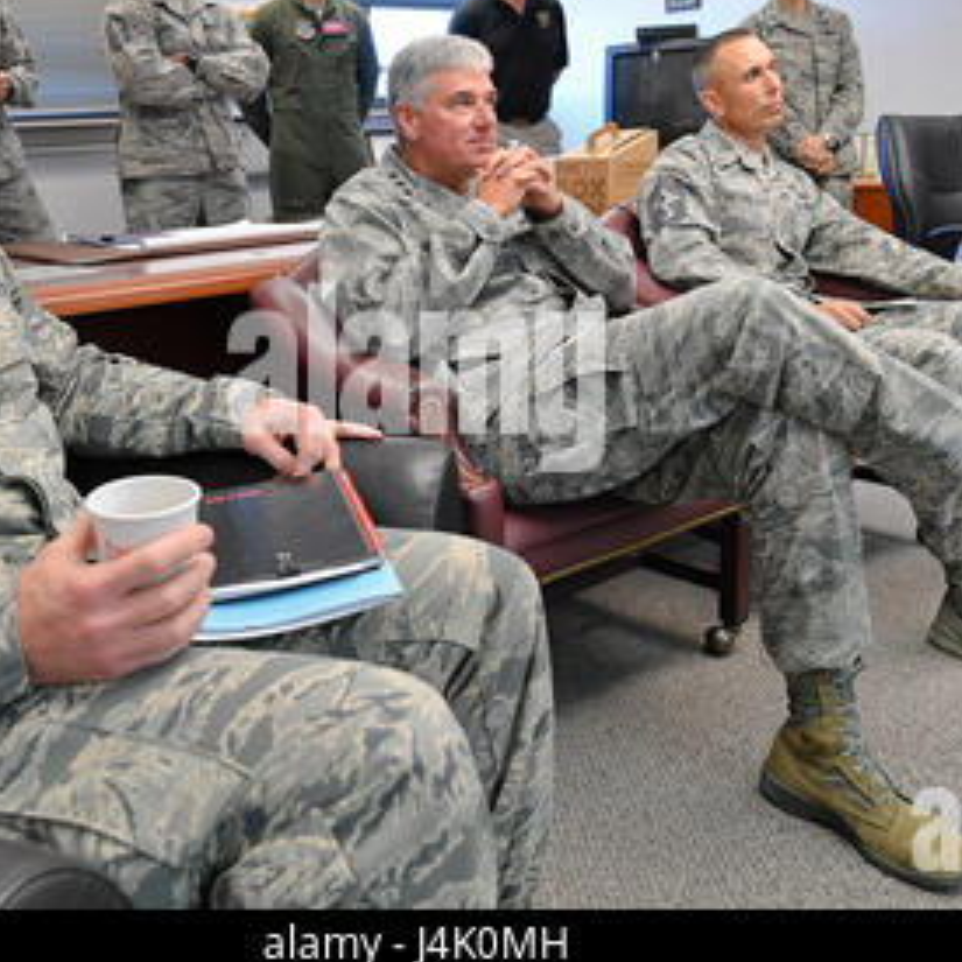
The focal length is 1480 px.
Actual length of the tan combat boot at 855,788, please. In meters, please. Answer in JSON. Answer: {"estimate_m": 0.33}
Not the length, the width: how wide is the tan combat boot at 855,788? In meters, please. Answer in JSON. Answer: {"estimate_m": 0.10}
The tan combat boot at 855,788 and the white paper cup at 141,512: distance? In meters, please. Answer in JSON. Answer: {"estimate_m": 1.05}
